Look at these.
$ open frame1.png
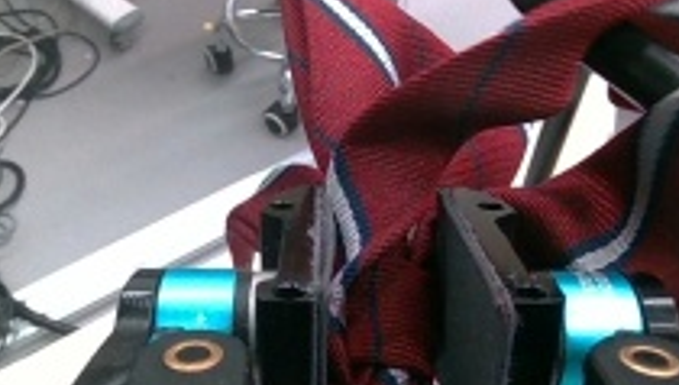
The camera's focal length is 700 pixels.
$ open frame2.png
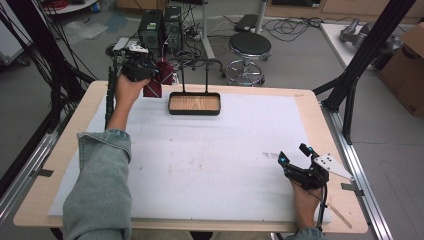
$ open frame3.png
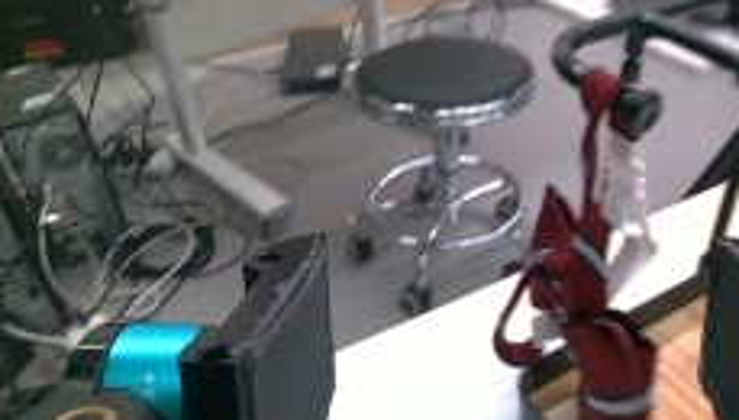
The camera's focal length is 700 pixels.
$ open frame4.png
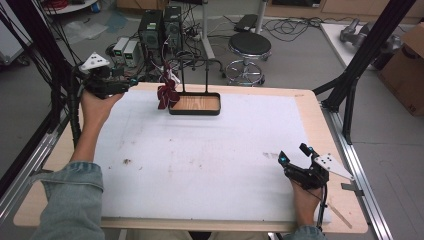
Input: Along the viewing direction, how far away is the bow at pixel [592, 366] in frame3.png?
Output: 225 mm
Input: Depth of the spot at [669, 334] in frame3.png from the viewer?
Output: 352 mm
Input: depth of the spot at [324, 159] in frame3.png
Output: 1889 mm
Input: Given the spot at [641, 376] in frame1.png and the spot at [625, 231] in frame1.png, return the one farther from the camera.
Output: The spot at [625, 231] in frame1.png
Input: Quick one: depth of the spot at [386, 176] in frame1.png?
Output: 102 mm
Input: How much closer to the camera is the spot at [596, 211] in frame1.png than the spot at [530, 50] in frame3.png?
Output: 2310 mm
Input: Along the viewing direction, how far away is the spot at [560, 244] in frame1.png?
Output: 100 mm
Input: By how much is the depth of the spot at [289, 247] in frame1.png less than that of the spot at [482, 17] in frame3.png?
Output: 2647 mm
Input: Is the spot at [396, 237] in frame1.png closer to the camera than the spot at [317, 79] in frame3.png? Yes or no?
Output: Yes
